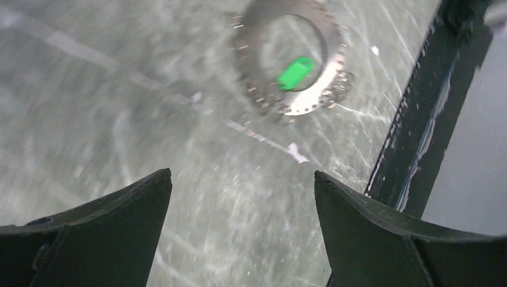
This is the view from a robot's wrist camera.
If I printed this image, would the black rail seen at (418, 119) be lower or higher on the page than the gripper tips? In the image, the black rail seen at (418, 119) appears higher than the gripper tips.
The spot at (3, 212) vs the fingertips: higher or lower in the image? The spot at (3, 212) is lower in the image.
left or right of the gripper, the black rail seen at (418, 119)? I'm going with right.
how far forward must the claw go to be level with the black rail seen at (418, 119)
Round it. Roughly 0.19 meters ahead of the tips.
